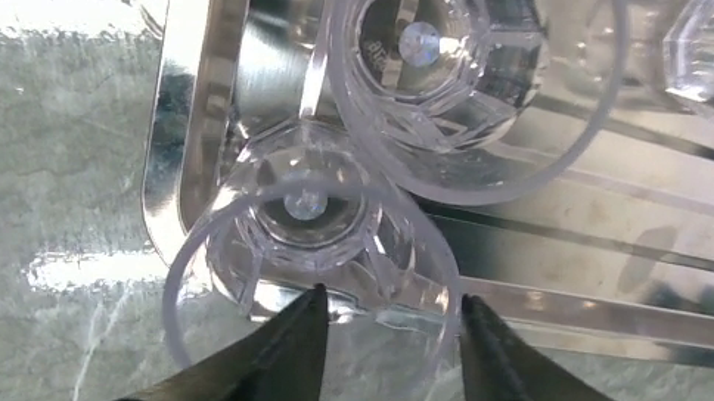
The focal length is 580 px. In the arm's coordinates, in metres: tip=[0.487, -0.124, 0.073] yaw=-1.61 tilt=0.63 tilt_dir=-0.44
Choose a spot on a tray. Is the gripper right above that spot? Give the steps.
Tray: at (220, 27)
Spot straight below the gripper: (359, 243)
Error right in the image: about -0.039 m
Error up in the image: about 0.070 m
Image right, in the arm's axes = (cos(yaw), sin(yaw)) = (cos(-1.61), sin(-1.61)) = (-0.039, -0.999)
Image up, in the arm's axes = (-sin(yaw), cos(yaw)) = (0.999, -0.039)
Move = error right * image right + error up * image up = -0.039 * (-0.039, -0.999) + 0.070 * (0.999, -0.039) = (0.071, 0.036) m
Goal = tip + move = (0.487, -0.124) + (0.071, 0.036) = (0.558, -0.088) m
Distance to move = sqrt(0.071^2 + 0.036^2) = 0.080 m
Lined up (within 0.02 m)? 0.080 >= 0.02, so no
